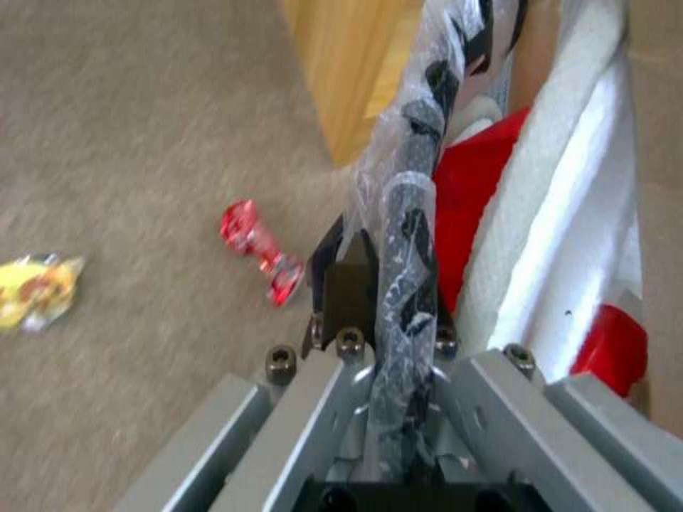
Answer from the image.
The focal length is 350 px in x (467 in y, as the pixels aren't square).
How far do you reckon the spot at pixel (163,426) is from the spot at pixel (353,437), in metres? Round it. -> Best guess: 0.35 m.
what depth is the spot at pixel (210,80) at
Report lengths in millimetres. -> The spot at pixel (210,80) sits about 511 mm away.
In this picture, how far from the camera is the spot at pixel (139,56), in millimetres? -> About 491 mm.
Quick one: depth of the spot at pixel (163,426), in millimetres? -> The spot at pixel (163,426) sits about 367 mm away.
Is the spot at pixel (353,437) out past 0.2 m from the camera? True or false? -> false
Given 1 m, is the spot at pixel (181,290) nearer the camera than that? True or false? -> true
